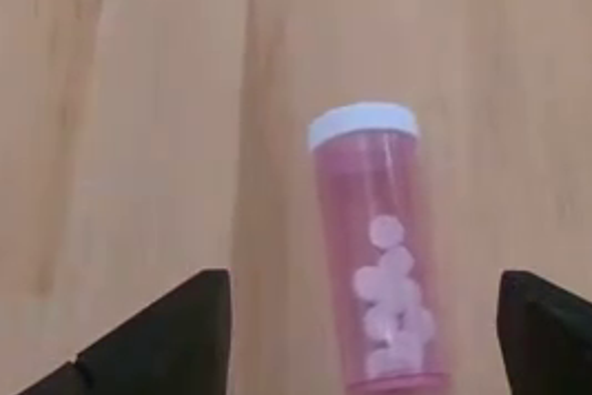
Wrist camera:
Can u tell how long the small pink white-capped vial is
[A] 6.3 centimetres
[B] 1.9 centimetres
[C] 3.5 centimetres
[A]

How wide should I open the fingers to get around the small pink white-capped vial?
2.2 centimetres

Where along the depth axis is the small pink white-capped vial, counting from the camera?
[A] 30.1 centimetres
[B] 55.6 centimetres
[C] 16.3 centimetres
[C]

